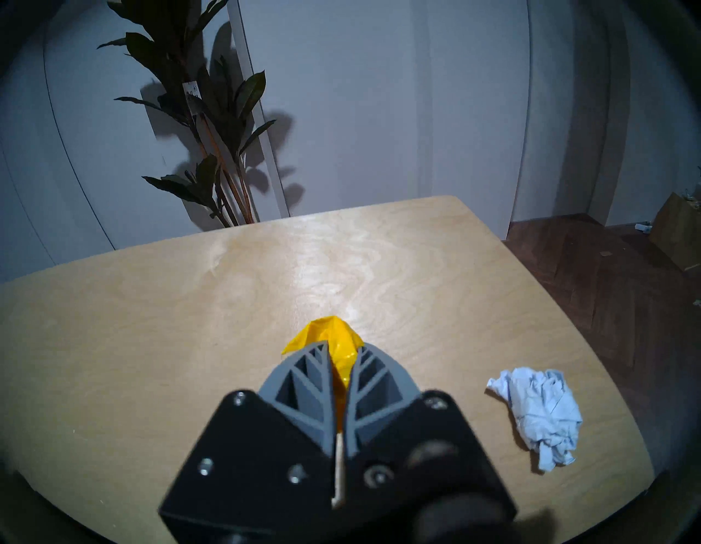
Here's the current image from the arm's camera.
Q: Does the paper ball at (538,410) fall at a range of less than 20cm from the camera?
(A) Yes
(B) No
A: (A) Yes
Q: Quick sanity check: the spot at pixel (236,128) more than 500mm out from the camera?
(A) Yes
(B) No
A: (A) Yes
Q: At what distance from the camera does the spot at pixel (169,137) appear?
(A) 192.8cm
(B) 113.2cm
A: (B) 113.2cm
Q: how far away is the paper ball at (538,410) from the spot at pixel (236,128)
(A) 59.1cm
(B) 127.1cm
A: (B) 127.1cm
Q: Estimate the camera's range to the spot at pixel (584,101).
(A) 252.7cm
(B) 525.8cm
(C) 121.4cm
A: (C) 121.4cm
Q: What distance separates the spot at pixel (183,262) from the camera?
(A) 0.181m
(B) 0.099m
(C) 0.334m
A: (C) 0.334m
